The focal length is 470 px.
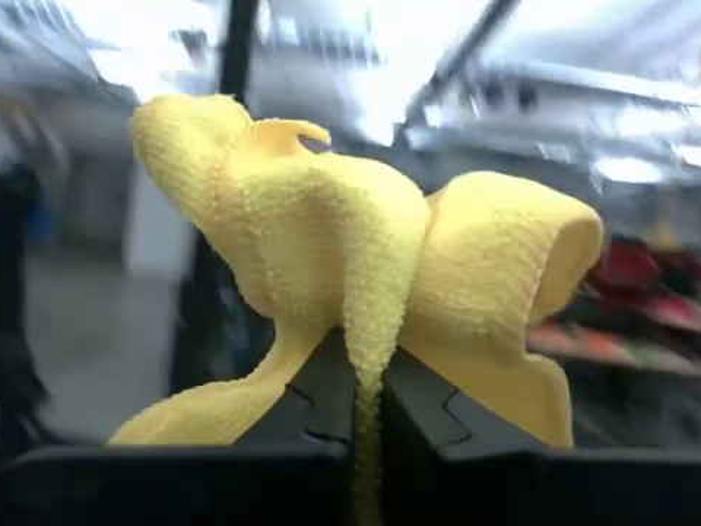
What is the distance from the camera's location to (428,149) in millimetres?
4124

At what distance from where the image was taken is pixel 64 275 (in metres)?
3.81

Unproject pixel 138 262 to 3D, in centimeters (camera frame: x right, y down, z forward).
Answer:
(-183.8, -0.6, 393.8)

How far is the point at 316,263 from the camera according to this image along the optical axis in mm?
103

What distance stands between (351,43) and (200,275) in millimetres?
3541

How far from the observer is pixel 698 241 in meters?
4.11

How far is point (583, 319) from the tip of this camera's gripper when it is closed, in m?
3.76

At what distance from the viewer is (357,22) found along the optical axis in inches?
142.39

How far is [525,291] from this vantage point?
101 mm

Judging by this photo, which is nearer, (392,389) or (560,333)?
(392,389)

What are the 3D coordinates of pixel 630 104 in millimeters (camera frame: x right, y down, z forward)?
(2249, -1283, 4010)

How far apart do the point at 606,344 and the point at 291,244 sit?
11.023 ft

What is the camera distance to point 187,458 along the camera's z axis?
0.03m

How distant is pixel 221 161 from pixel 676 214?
4858 millimetres

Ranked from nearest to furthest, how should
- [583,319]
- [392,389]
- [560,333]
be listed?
[392,389] < [560,333] < [583,319]

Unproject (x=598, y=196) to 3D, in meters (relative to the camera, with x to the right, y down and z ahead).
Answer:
(2.071, -0.559, 4.159)

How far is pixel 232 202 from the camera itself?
104 mm

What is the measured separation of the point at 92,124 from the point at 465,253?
4348 mm

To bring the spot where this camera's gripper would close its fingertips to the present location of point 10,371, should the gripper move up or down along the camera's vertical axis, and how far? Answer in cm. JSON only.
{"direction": "down", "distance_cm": 12.5}

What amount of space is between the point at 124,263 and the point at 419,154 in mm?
2719

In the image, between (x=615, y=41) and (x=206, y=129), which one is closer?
(x=206, y=129)

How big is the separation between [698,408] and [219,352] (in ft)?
13.31

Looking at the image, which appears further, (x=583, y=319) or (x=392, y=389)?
(x=583, y=319)

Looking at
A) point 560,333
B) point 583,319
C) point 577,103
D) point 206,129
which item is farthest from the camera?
point 577,103

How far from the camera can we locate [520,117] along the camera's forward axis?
4076mm

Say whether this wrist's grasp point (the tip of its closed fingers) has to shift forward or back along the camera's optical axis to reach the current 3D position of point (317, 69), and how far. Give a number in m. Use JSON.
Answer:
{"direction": "forward", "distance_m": 3.615}

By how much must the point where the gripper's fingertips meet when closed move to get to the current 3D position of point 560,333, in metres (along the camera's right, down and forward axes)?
(1.271, 0.416, 2.895)
